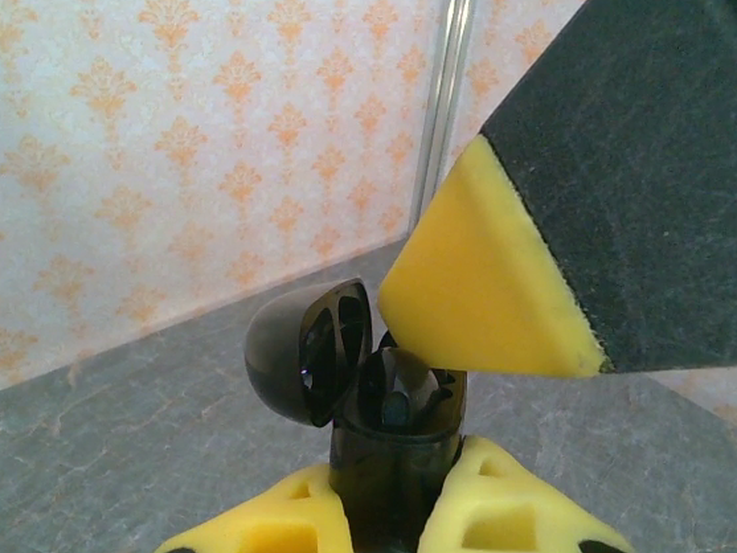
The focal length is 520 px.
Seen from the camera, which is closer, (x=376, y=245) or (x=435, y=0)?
(x=435, y=0)

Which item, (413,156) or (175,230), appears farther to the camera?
(413,156)

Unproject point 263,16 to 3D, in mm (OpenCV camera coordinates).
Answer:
(-114, -284, 576)

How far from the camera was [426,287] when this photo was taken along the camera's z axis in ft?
0.272

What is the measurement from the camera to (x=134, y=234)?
0.585 metres

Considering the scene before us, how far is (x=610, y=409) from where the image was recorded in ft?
1.987

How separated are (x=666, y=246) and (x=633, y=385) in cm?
67.1

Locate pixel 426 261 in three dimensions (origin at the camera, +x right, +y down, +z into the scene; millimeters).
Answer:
(9, -2, 81)

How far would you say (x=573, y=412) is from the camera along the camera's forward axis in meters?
0.595

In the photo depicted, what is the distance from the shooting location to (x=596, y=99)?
6.4cm

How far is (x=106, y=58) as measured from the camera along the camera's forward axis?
0.489 meters

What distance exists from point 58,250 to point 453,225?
1.858 feet

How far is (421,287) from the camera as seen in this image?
0.084m

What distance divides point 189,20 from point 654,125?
562mm

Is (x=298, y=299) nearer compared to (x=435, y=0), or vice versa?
(x=298, y=299)

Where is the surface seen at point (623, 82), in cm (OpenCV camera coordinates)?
(3.1, -2.3, 6.2)

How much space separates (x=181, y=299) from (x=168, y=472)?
0.815ft

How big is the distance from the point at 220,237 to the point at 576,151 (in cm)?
64.0

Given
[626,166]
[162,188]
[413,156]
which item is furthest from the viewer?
[413,156]

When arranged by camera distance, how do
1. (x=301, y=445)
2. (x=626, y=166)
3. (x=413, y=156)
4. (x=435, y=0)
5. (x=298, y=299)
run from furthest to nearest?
1. (x=413, y=156)
2. (x=435, y=0)
3. (x=301, y=445)
4. (x=298, y=299)
5. (x=626, y=166)

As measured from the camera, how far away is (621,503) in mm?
495

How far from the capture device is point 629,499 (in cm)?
50.0

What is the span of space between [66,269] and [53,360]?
11.0cm
